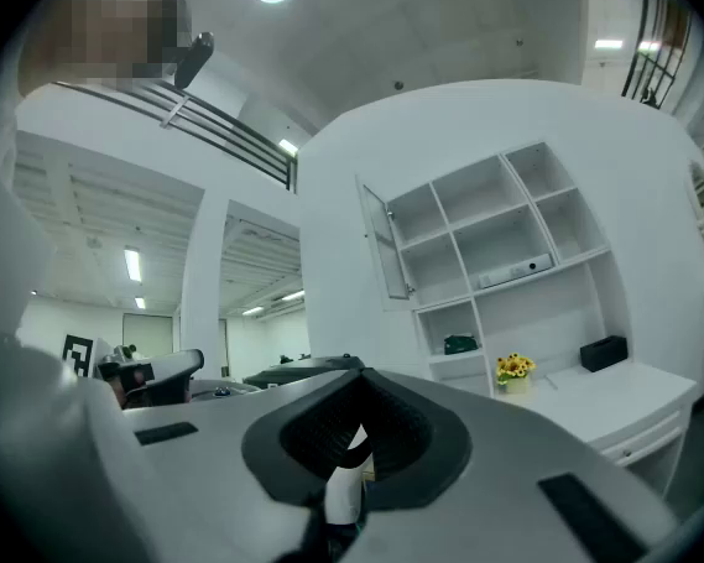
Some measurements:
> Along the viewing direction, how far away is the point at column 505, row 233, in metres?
Roughly 0.830 m.
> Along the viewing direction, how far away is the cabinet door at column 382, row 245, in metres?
Roughly 0.782 m.
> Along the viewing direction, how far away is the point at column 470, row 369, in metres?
Roughly 0.862 m.
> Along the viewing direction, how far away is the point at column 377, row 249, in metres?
Roughly 0.728 m.
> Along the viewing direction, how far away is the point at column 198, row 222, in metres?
Roughly 1.065 m.
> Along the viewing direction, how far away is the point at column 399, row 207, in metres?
Roughly 1.069 m.
